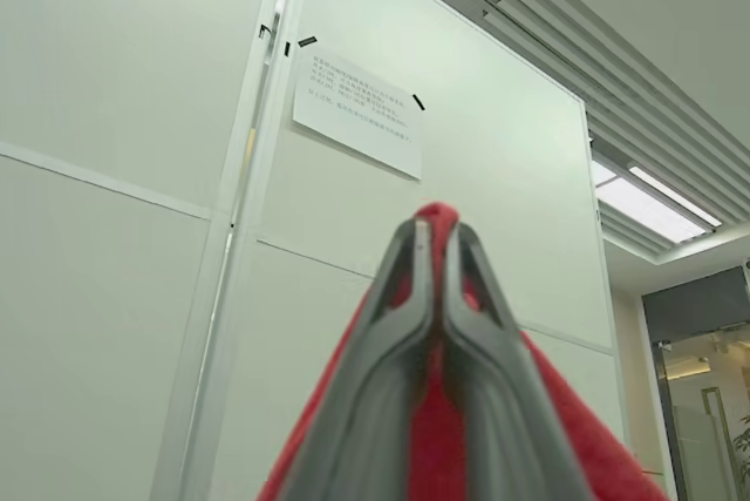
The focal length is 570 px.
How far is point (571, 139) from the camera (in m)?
1.568
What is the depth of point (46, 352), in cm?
65.1
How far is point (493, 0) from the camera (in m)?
2.294
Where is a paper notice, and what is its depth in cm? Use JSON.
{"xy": [358, 113], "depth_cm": 114.3}
